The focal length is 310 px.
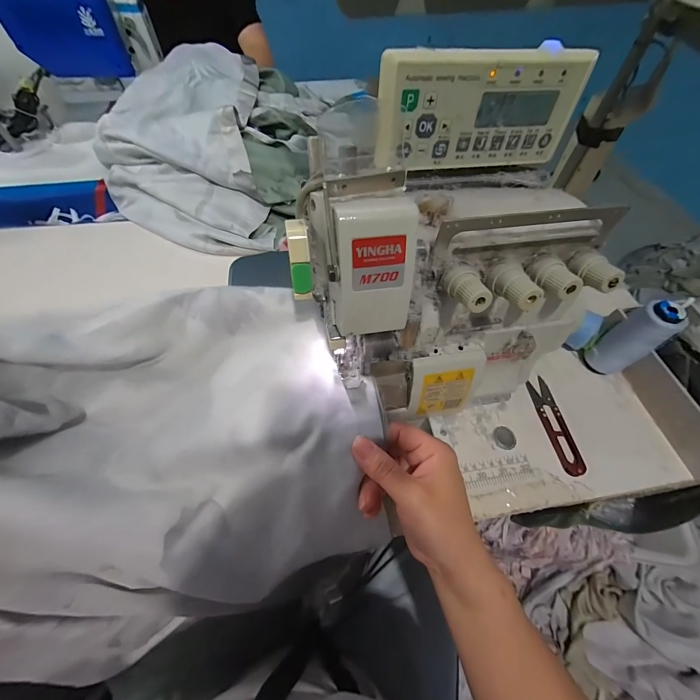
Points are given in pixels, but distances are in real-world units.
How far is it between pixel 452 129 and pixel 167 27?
1.26 meters

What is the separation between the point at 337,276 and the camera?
0.19 meters

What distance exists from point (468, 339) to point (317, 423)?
158 mm

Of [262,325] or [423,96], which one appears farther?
[262,325]

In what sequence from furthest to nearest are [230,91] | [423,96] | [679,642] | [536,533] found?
[679,642]
[536,533]
[230,91]
[423,96]

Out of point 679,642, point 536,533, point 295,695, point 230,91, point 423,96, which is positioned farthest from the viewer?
point 679,642

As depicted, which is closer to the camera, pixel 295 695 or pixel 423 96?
pixel 423 96

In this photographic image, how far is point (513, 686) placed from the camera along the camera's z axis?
0.728 ft

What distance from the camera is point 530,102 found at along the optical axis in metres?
0.23

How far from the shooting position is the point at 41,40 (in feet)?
2.06

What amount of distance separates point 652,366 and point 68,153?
1213 millimetres

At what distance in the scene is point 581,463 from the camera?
0.34 meters

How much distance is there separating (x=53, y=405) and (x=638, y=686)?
1.32 meters

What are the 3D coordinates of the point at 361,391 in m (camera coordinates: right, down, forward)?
(0.009, 0.035, 0.260)

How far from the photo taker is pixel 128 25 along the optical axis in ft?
2.23

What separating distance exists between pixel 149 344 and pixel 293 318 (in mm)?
124

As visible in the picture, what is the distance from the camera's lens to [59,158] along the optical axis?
741 mm

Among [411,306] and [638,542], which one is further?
[638,542]

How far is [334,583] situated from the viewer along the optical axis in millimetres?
845

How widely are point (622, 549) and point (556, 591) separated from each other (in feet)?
1.09

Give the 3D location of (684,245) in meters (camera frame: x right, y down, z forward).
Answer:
(1.697, -0.530, 1.561)

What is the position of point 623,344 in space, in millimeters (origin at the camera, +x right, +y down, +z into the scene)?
(320, -6, 361)

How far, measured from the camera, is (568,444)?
0.35 metres
